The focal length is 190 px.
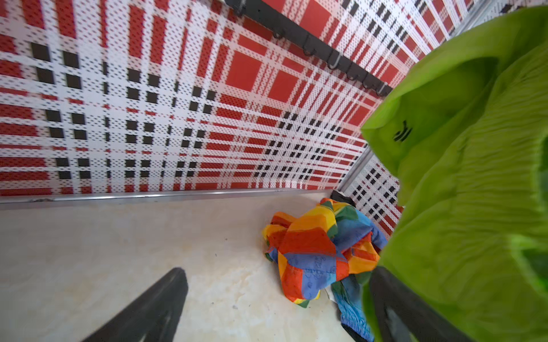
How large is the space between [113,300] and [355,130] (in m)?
0.821

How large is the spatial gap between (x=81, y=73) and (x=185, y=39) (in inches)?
6.96

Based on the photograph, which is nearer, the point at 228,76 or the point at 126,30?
the point at 126,30

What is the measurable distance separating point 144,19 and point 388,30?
1.893 feet

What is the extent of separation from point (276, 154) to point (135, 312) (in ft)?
2.037

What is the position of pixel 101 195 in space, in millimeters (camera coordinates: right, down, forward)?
(-418, 58, 454)

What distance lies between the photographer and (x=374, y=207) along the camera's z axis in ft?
2.885

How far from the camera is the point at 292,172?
0.790 metres

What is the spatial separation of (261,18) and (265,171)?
0.452 meters

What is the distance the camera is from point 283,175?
2.550 feet

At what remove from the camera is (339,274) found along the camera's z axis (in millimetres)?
385

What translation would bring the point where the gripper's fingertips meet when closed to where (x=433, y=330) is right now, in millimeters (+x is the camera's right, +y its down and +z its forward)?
(46, -7, -39)

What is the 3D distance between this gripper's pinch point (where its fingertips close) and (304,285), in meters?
0.361

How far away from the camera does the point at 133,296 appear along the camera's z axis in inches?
13.24

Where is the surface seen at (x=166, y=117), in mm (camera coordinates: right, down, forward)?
(-247, -108, 428)

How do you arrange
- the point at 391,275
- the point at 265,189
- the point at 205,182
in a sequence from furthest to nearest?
the point at 265,189, the point at 205,182, the point at 391,275

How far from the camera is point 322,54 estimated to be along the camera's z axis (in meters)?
0.444

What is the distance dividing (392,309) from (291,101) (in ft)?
1.744

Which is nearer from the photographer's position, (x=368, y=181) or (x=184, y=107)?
(x=184, y=107)

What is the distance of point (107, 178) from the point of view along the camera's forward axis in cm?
45.8

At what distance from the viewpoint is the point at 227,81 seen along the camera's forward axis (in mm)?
433

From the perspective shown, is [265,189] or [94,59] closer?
[94,59]

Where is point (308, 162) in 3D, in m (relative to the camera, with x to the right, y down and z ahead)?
(0.127, -0.028, 0.786)

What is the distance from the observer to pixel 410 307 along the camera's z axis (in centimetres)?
6.4

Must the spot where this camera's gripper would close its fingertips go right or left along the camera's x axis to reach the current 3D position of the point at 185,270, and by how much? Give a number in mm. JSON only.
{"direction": "left", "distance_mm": 191}

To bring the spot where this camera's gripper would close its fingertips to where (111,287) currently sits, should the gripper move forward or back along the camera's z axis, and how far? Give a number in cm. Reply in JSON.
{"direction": "forward", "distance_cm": 23.9}

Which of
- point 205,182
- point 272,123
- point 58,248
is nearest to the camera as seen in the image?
point 58,248
